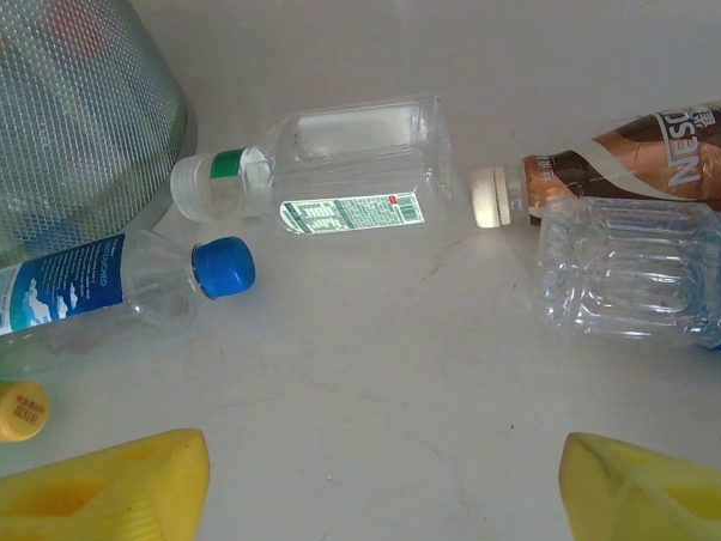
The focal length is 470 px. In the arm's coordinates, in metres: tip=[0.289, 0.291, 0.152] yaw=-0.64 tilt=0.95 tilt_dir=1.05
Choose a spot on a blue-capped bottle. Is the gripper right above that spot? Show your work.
Blue-capped bottle: at (666, 272)
Going straight down, the gripper lands at: (431, 494)
Gap right in the picture ≈ 0.099 m
Gap up in the picture ≈ 0.076 m
Picture right, in the arm's axes = (cos(yaw), sin(yaw)) = (cos(-0.64), sin(-0.64)) = (0.802, -0.597)
Picture up, in the arm's axes = (-sin(yaw), cos(yaw)) = (0.597, 0.802)
Move = gap right · picture right + gap up · picture up = 0.099 · (0.802, -0.597) + 0.076 · (0.597, 0.802) = (0.125, 0.002) m
Target = tip + move = (0.289, 0.291) + (0.125, 0.002) = (0.414, 0.293) m
Distance to move = √(0.125² + 0.002²) = 0.125 m
Lined up (within 0.02 m)? 0.125 ≥ 0.02, so no
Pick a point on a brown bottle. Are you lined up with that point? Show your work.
Brown bottle: at (701, 152)
Going straight down, the gripper lands at: (431, 494)
Gap right in the picture ≈ 0.128 m
Gap up in the picture ≈ 0.133 m
Picture right, in the arm's axes = (cos(yaw), sin(yaw)) = (cos(-0.64), sin(-0.64)) = (0.802, -0.597)
Picture up, in the arm's axes = (-sin(yaw), cos(yaw)) = (0.597, 0.802)
Move = gap right · picture right + gap up · picture up = 0.128 · (0.802, -0.597) + 0.133 · (0.597, 0.802) = (0.182, 0.030) m
Target = tip + move = (0.289, 0.291) + (0.182, 0.030) = (0.471, 0.321) m
Distance to move = √(0.182² + 0.030²) = 0.184 m
Lined up (within 0.02 m)? 0.184 ≥ 0.02, so no
